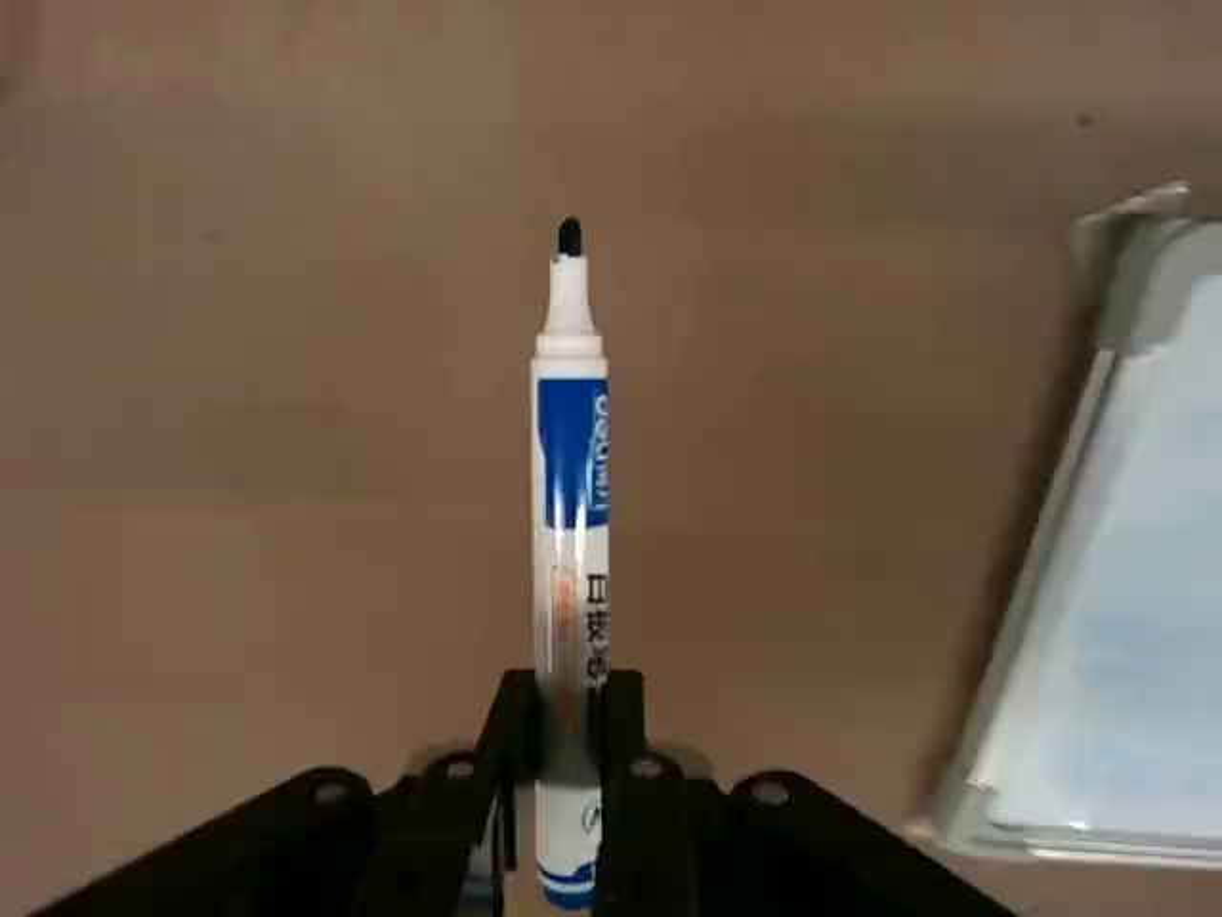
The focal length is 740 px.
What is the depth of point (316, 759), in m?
0.37
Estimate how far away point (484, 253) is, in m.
0.27
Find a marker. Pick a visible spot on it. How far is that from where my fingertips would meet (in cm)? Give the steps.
Where the fingertips would meet: at (575, 709), depth ≈ 15.6 cm
Marker: at (569, 449), depth ≈ 13.2 cm
Ahead = object depth - fingertip depth = 13.2 - 15.6 = -2.4 cm
Right of the fingertips ≈ 0.0 cm
Down from the fingertips ≈ -5.4 cm
Straight-line distance = √(ahead² + right² + down²) = √((-2.4)² + 0.0² + (-5.4)²) = 5.9 cm
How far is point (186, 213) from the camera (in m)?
0.26
